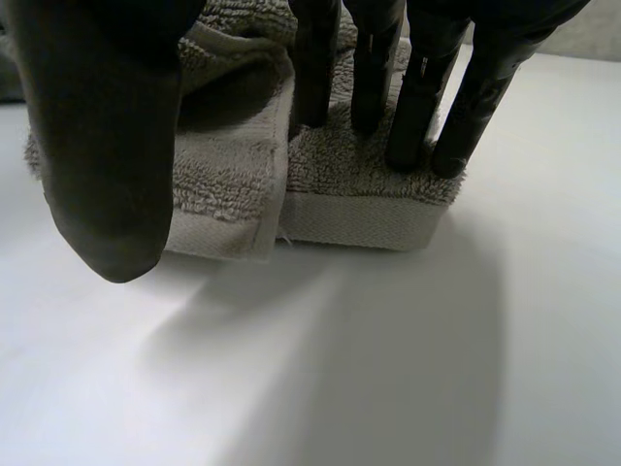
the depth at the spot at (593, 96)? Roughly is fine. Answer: The distance from the camera to the spot at (593, 96) is 17in.
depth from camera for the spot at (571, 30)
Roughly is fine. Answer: The spot at (571, 30) is at a depth of 22in.
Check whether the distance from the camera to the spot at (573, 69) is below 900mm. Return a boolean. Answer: True
